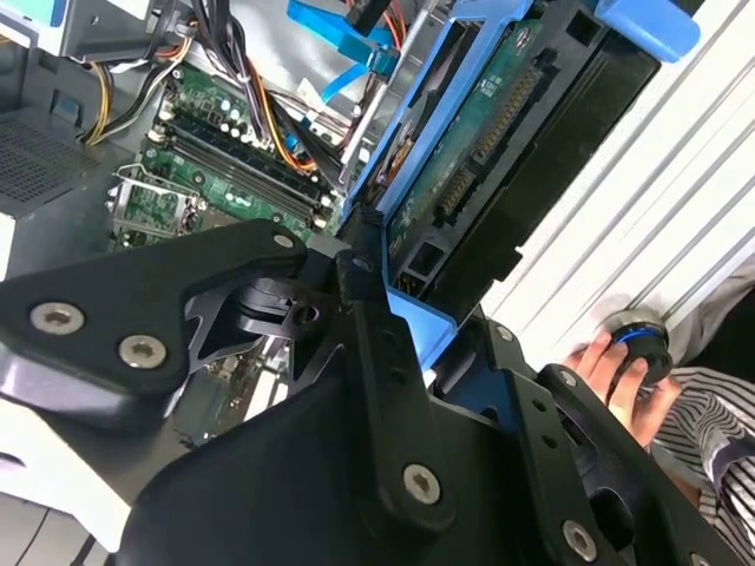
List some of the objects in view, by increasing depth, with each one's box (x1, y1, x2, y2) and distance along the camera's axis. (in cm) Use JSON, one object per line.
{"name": "green circuit board", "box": [387, 21, 541, 257], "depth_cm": 12.7}
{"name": "green circuit board", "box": [173, 65, 250, 127], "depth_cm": 37.3}
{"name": "green circuit board", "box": [143, 147, 313, 242], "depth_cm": 41.6}
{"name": "green circuit board", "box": [124, 186, 180, 231], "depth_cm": 42.1}
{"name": "green circuit board", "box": [112, 229, 170, 251], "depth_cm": 43.0}

